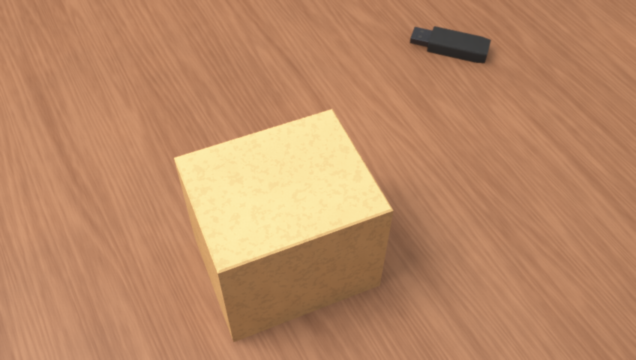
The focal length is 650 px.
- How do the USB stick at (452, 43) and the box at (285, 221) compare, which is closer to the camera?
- the box
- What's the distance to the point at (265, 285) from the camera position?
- 10.6 inches
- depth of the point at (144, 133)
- 14.8 inches
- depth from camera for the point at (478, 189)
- 13.9 inches
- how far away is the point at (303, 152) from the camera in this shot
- 11.1 inches
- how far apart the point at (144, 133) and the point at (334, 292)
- 6.0 inches
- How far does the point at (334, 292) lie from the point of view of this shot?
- 11.9 inches
